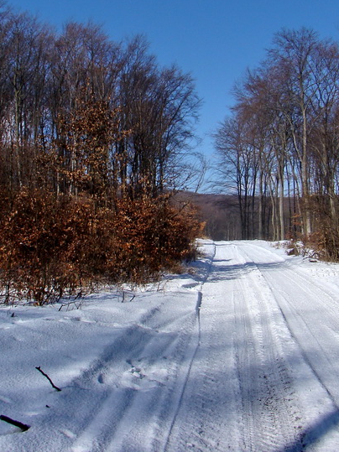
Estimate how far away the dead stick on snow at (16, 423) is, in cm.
320.5
